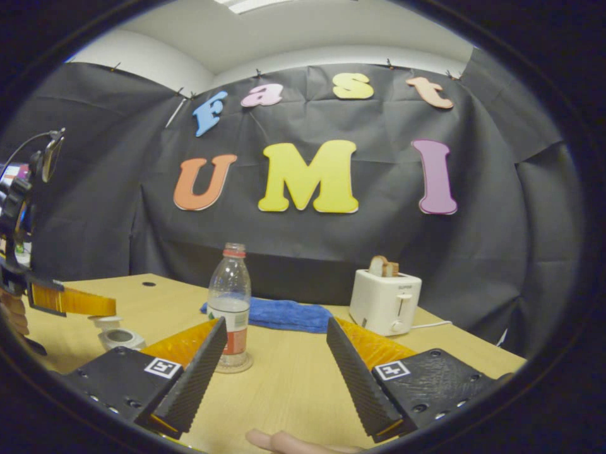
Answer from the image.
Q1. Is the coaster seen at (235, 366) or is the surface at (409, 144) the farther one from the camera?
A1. the surface at (409, 144)

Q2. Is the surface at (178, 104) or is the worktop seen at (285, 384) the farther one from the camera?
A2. the surface at (178, 104)

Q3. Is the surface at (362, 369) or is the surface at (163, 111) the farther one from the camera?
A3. the surface at (163, 111)

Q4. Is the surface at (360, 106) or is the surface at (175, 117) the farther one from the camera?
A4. the surface at (175, 117)

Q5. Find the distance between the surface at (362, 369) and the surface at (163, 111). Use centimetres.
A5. 187.1 cm

